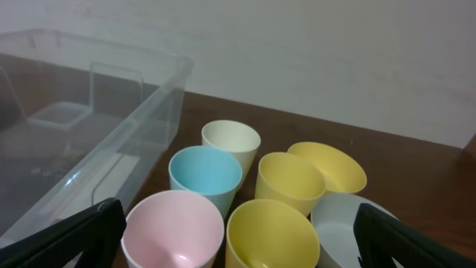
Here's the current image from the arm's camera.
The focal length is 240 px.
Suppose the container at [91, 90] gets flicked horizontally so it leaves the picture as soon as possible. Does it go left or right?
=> left
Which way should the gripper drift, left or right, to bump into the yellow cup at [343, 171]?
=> right
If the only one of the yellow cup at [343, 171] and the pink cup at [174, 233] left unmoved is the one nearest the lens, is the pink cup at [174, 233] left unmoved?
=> yes
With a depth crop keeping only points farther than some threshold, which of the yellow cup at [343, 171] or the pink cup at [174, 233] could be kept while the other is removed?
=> the yellow cup
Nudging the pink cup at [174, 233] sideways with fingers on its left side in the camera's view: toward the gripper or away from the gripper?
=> toward the gripper
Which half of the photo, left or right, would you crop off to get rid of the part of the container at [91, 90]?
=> left
